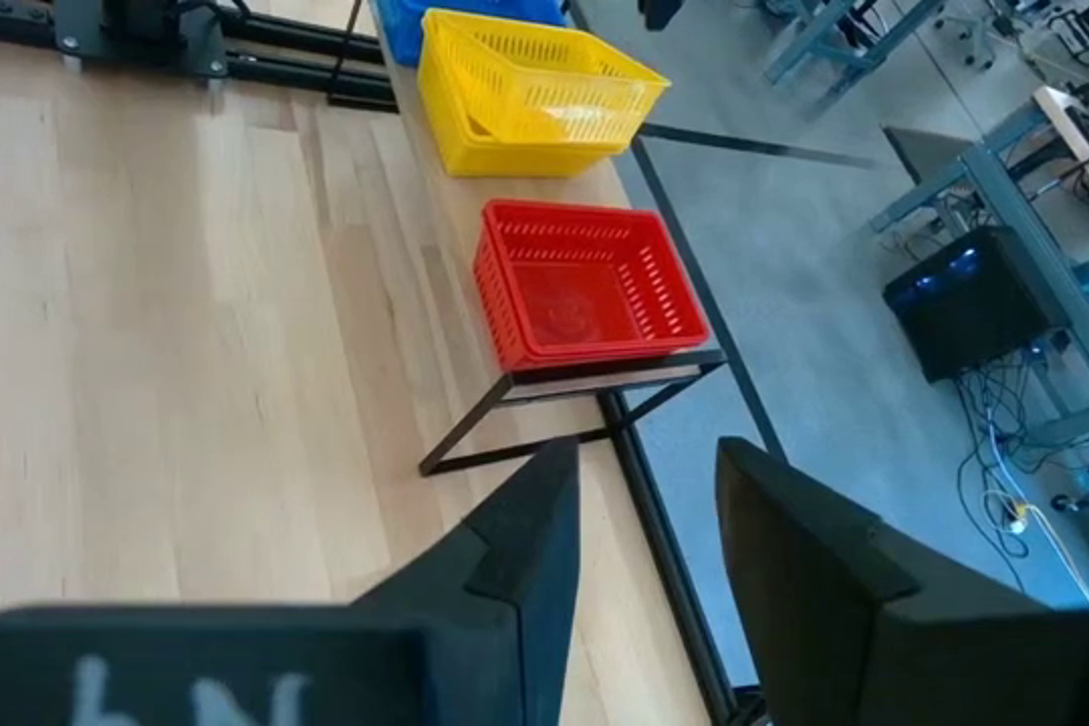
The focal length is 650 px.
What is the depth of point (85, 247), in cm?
49.1
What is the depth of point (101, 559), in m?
0.408
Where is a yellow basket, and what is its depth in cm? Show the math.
Location: (547, 87)
Edge pixels: (446, 71), (652, 103)
Span in pixels = √((652 − 446)² + (103 − 71)²) = 208 px
Actual span ≈ 16.9 cm
Depth = focal length × actual span ÷ span in pixels = 650 × 16.9 ÷ 208 = 52.8 cm
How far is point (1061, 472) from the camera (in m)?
2.873
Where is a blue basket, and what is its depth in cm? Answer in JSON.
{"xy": [400, 31], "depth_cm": 52.4}
